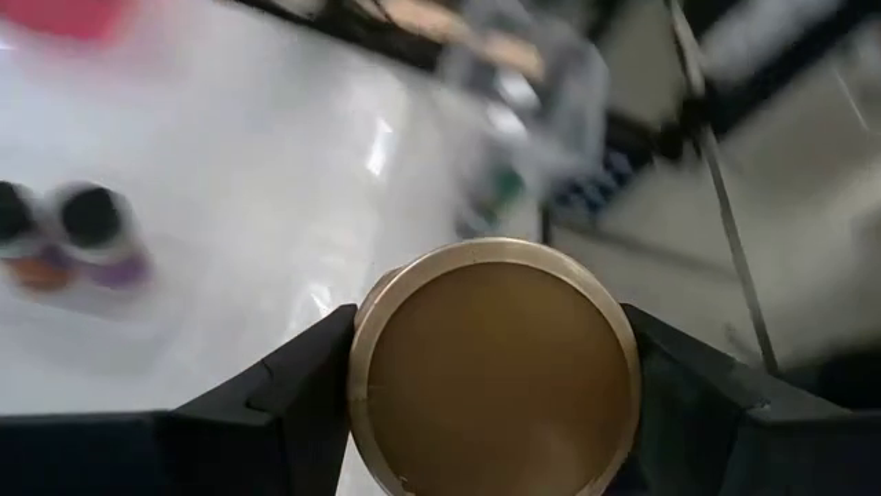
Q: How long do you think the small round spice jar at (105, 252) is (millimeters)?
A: It measures roughly 90 millimeters.
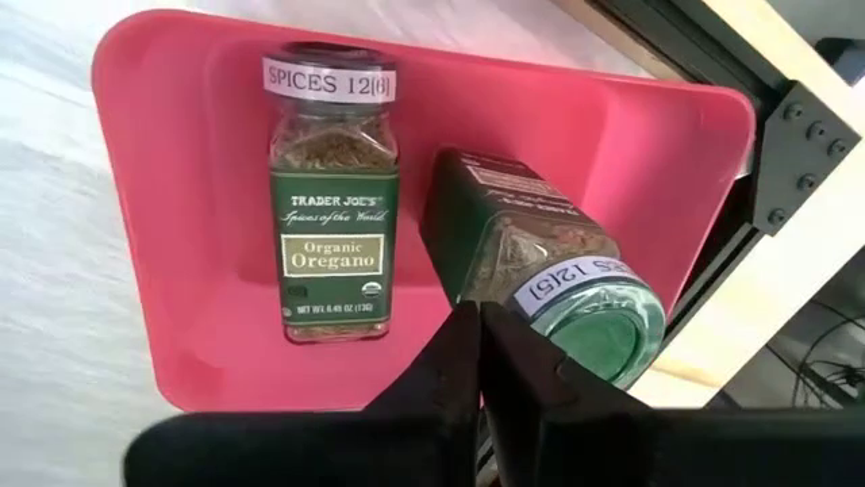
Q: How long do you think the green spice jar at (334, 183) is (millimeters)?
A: It measures roughly 107 millimeters.
